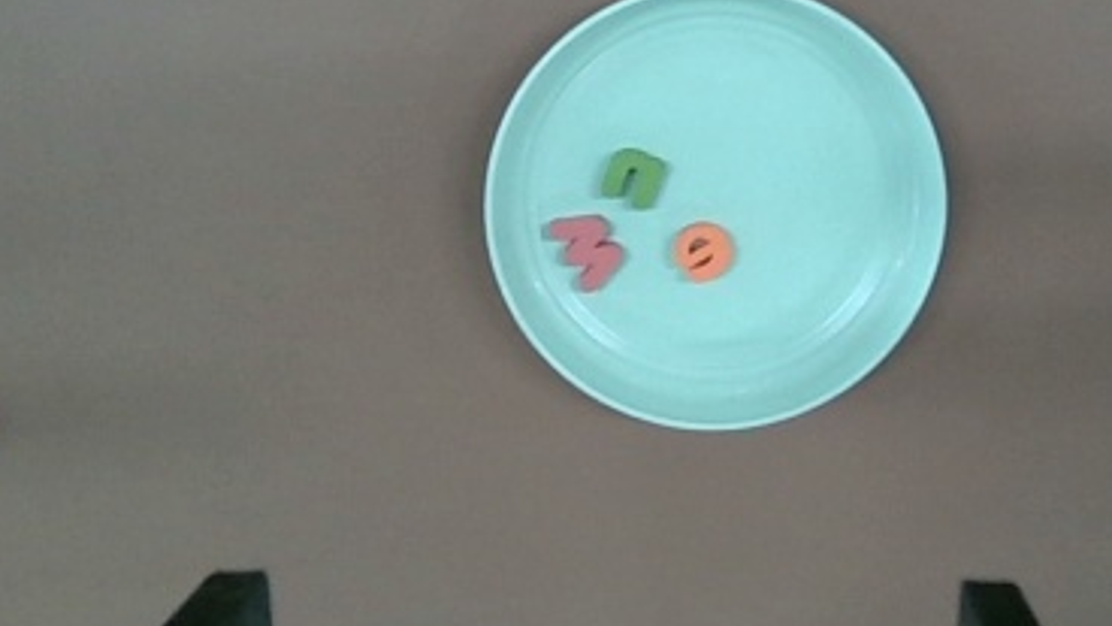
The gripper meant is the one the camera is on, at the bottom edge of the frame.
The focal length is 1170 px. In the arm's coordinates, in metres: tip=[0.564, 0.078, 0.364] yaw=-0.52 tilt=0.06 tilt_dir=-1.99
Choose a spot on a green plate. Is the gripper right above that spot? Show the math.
Green plate: at (787, 104)
Going straight down, the gripper lands at: (665, 172)
Gap right in the image ≈ 0.055 m
Gap up in the image ≈ 0.029 m
Image right, in the arm's axes = (cos(yaw), sin(yaw)) = (cos(-0.52), sin(-0.52)) = (0.868, -0.497)
Image up, in the arm's axes = (-sin(yaw), cos(yaw)) = (0.497, 0.868)
Move = gap right × image right + gap up × image up = 0.055 × (0.868, -0.497) + 0.029 × (0.497, 0.868) = (0.062, -0.002) m
New position = tip + move = (0.564, 0.078) + (0.062, -0.002) = (0.626, 0.076) m
Length of the move = √(0.062² + (-0.002)²) = 0.062 m
Lined up (within 0.02 m)? 0.062 ≥ 0.02, so no
